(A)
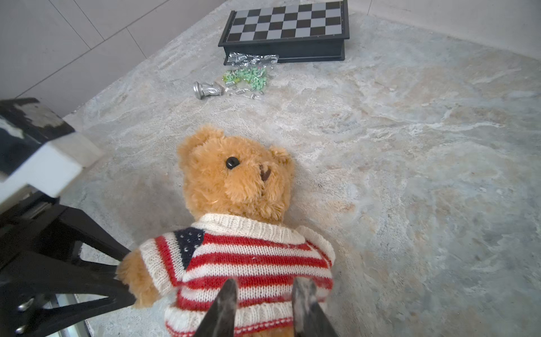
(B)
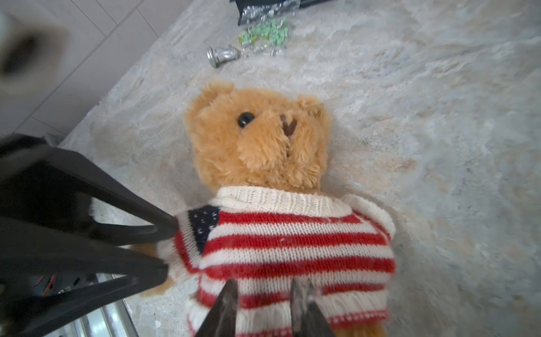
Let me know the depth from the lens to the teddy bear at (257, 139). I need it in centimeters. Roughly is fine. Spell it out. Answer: thirteen centimetres
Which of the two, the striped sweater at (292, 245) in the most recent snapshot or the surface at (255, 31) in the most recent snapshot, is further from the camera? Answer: the surface at (255, 31) in the most recent snapshot
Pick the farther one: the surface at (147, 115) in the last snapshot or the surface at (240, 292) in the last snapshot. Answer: the surface at (147, 115) in the last snapshot
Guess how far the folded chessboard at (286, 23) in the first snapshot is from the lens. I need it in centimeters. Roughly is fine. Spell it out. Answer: thirty-eight centimetres
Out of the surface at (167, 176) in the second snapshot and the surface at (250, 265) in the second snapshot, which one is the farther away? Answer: the surface at (167, 176) in the second snapshot
